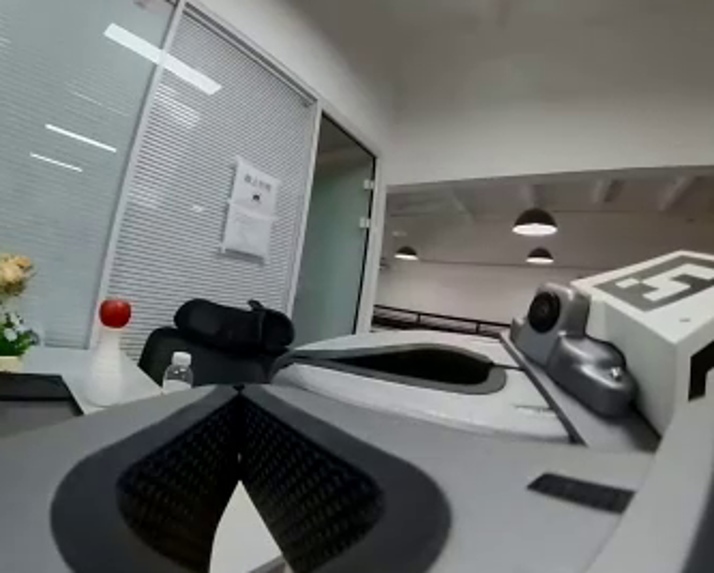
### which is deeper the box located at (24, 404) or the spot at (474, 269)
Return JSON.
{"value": "spot at (474, 269)"}

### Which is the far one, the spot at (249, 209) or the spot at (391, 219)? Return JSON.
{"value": "spot at (391, 219)"}

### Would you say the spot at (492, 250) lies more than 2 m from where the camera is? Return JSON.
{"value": true}

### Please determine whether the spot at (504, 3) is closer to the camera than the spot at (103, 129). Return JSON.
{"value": false}

